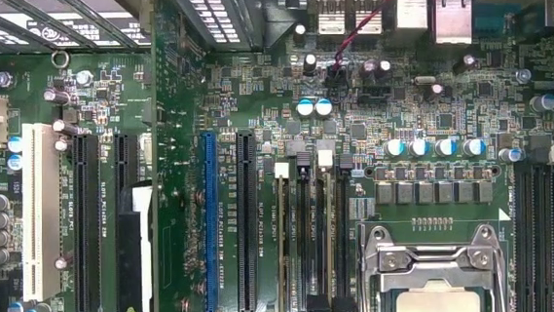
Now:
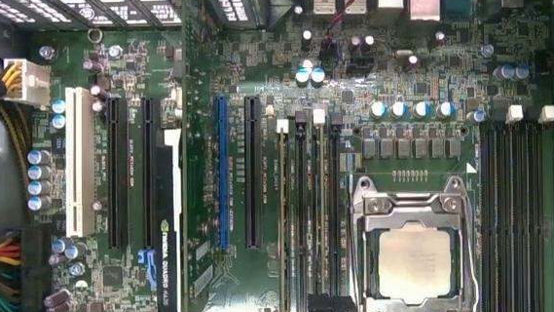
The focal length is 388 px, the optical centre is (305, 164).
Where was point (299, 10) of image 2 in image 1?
[301, 29]
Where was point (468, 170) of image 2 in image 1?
[501, 217]
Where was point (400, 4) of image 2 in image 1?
[423, 24]
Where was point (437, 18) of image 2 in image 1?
[468, 40]
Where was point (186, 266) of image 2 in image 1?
out of view
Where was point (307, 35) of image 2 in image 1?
[310, 59]
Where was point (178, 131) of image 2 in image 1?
[149, 191]
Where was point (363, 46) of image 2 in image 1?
[377, 71]
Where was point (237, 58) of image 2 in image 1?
[227, 86]
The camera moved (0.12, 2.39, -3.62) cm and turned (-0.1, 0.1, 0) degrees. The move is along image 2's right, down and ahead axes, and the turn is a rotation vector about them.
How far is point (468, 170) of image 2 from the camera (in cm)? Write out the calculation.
Match in image 1: (501, 217)
Lens distortion: small
Without the rotation = (501, 217) rotated by (0.1, -0.1, 0) degrees = (500, 216)
Parallax in y = 216 - 170 = 46 px
Pixels from centre = 216 - 164 = 52 px
Depth = (focal length * move down - pixels from centre * move ahead) / parallax = (388 * 2.39 - 52 * (-3.62)) / 46 = (927.32 - (-188.24)) / 46 = 1115.56 / 46 = 24.3 cm
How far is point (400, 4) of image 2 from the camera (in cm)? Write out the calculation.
Match in image 1: (423, 24)
Lens distortion: small
Without the rotation = (423, 24) rotated by (0.1, -0.1, 0) degrees = (422, 23)
Parallax in x = 422 - 400 = 22 px
Pixels from centre = 422 - 305 = 117 px
Depth = (focal length * move right - pixels from centre * move ahead) / parallax = (388 * 0.12 - 117 * (-3.62)) / 22 = (46.56 - (-423.54)) / 22 = 470.1 / 22 = 21.4 cm
